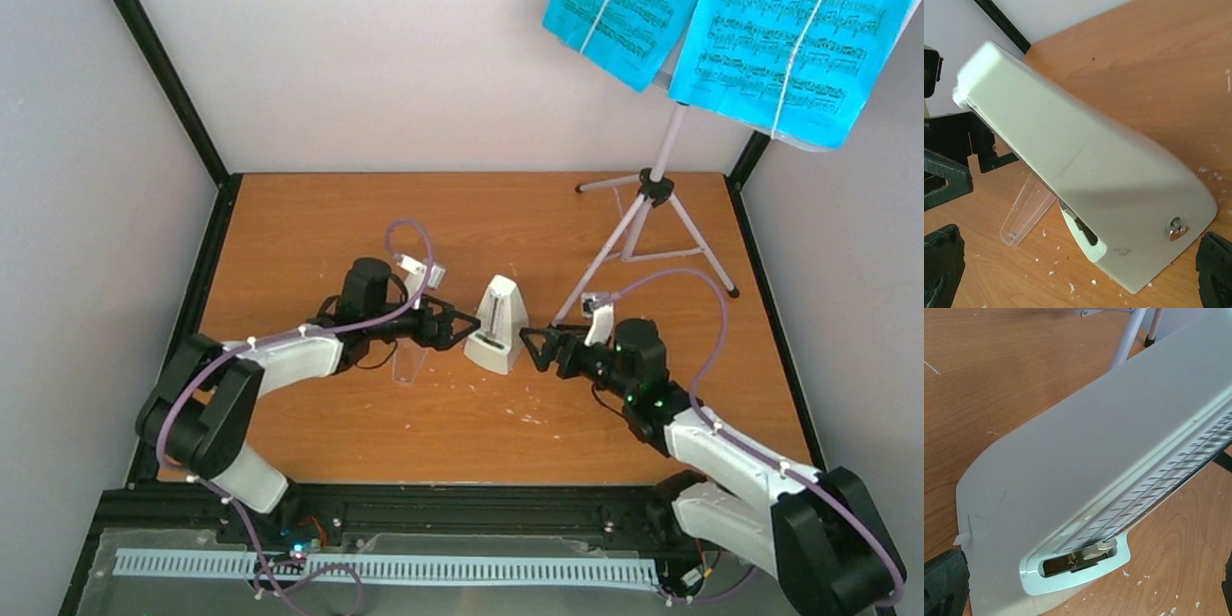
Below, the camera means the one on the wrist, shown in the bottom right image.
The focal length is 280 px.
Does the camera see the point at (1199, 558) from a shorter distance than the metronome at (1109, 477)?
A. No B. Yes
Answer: A
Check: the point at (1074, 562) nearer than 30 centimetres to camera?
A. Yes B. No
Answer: A
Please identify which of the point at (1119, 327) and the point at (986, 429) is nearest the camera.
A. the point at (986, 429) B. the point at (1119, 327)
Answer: A
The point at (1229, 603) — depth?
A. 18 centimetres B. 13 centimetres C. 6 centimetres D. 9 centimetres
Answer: D
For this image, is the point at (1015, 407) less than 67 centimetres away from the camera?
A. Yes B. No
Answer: A
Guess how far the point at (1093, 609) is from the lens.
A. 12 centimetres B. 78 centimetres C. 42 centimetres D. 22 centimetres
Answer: D
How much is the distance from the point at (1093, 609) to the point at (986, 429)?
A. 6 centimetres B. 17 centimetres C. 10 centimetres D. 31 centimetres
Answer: B
